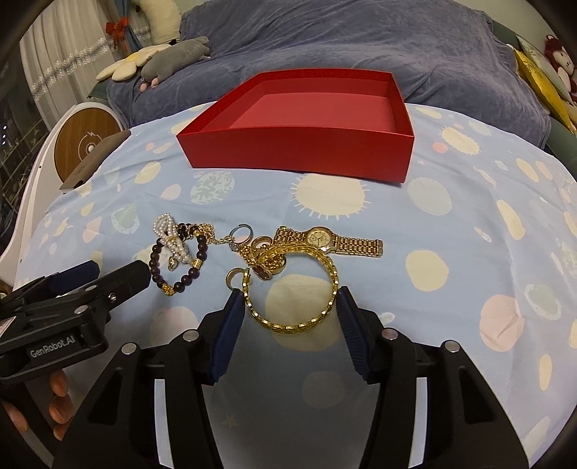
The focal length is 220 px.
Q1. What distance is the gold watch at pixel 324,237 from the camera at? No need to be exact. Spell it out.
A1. Sixteen centimetres.

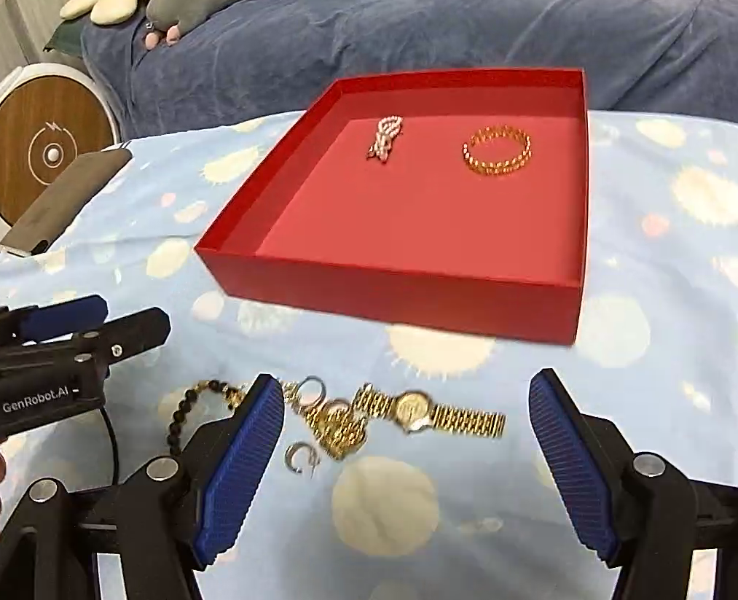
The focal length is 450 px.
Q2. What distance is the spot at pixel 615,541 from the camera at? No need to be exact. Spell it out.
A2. Six centimetres.

